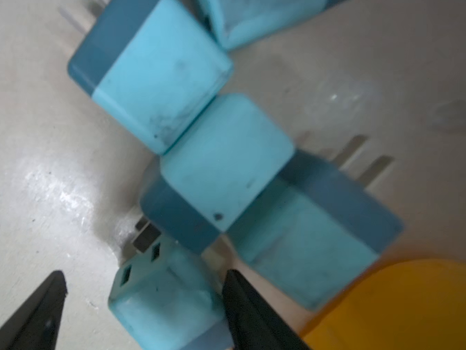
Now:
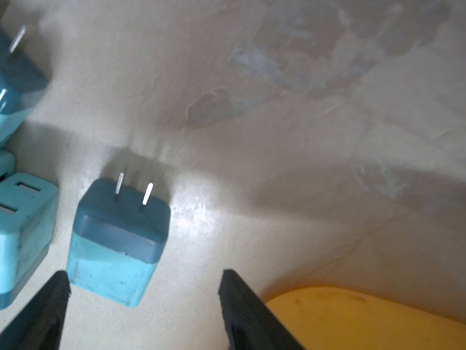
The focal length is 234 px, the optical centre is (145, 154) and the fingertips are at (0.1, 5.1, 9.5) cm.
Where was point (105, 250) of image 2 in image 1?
[330, 226]
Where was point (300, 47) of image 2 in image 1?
out of view
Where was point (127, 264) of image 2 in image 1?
[348, 251]
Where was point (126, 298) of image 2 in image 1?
[316, 297]
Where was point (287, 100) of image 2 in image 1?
out of view
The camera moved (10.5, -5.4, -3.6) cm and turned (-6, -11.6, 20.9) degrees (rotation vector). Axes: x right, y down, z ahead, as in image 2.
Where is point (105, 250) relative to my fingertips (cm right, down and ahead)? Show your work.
Match in image 1: (330, 226)
Lens distortion: small
With the camera's turn undone = (330, 226) rotated by (6, 11.6, -20.9) degrees = (432, 119)
Shift in x = 432 - 105 = 327 px
Pixels from centre = 432 - 145 = 287 px
Depth = (focal length * move right - pixels from centre * move ahead) / shift = (234 * 10.5 - 287 * (-3.6)) / 327 = (2457 - (-1033.2)) / 327 = 3490.2 / 327 = 10.7 cm
Right of the camera ≈ -1.8 cm
Down from the camera ≈ 4.1 cm
From the fingertips = (right, down, depth) - fingertips = (-1.8, 4.1, 10.7) - (0.1, 5.1, 9.5) = (-1.9, -1.0, 1.2) cm
Would closing now pinch that exact spot? maybe
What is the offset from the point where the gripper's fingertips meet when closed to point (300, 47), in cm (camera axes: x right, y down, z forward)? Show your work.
Match in image 1: out of view, so can't triangulate
Estimated depth ≈ 9.0 cm
Right of the camera ≈ 6.0 cm
Down from the camera ≈ -3.9 cm
From the fingertips = (right, down, depth) - fingertips = (6.0, -3.9, 9.0) - (0.1, 5.1, 9.5) = (5.9, -9.0, -0.5) cm
Would closing now pinch that exact spot? no
